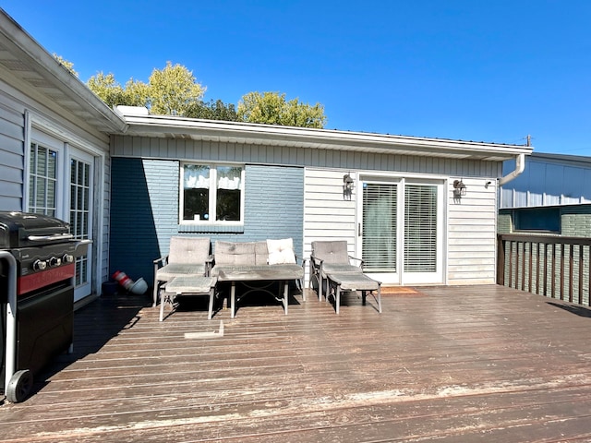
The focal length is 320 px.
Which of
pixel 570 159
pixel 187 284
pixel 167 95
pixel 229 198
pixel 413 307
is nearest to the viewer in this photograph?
pixel 187 284

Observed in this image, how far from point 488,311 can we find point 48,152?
569 cm

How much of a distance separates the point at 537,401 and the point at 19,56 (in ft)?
14.3

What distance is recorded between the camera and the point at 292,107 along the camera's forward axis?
70.7ft

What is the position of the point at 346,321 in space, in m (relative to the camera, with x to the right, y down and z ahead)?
(0.60, 1.17, 3.78)

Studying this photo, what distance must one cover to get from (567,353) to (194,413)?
10.5 feet

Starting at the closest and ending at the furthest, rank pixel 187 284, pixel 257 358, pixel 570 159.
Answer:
pixel 257 358 < pixel 187 284 < pixel 570 159

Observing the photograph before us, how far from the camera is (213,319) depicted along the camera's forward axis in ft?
12.5

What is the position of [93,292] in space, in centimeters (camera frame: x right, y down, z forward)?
(-292, 102, 468)

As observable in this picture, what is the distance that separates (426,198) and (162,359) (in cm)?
523

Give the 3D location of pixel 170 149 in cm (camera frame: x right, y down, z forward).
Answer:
(-202, -116, 521)

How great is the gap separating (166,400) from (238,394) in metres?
0.45

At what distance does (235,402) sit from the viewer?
2018mm

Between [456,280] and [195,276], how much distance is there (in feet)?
15.9

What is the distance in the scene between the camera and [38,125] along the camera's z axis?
125 inches

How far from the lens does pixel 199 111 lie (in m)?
21.8

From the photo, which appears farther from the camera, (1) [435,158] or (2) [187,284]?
(1) [435,158]

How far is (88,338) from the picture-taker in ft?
10.2

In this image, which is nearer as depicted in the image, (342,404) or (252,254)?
(342,404)

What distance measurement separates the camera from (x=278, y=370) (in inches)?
97.4

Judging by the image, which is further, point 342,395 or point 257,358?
point 257,358

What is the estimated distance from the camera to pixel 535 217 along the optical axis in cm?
1059

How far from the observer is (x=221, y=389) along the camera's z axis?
219 centimetres
